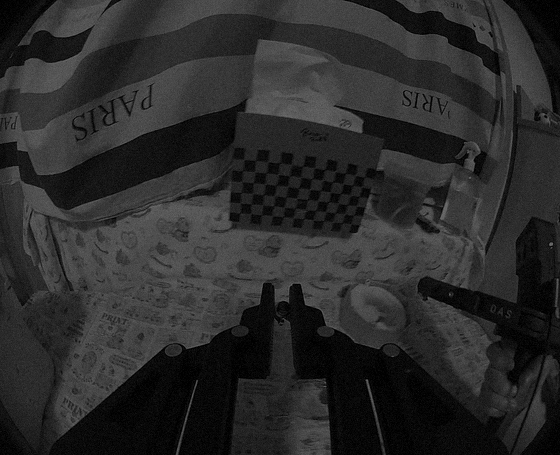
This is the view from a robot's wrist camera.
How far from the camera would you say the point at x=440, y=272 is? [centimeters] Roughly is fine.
Roughly 35 cm.
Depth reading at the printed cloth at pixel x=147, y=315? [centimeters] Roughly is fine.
The printed cloth at pixel x=147, y=315 sits about 26 cm away.
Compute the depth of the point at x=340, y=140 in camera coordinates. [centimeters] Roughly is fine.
Looks like 22 cm.
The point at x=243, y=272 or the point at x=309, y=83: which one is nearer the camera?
I'd say the point at x=309, y=83.
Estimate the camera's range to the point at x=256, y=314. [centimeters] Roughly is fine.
It's about 9 cm away.
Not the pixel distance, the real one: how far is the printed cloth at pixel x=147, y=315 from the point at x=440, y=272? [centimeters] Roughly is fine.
54 cm or so.
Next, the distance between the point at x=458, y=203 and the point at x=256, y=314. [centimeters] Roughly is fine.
My estimate is 49 cm.
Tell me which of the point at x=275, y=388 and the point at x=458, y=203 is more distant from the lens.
The point at x=458, y=203, I'd say.
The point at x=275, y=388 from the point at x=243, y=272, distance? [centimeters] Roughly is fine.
I get 18 cm.
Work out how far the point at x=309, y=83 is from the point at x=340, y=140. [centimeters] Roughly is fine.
It's about 11 cm.
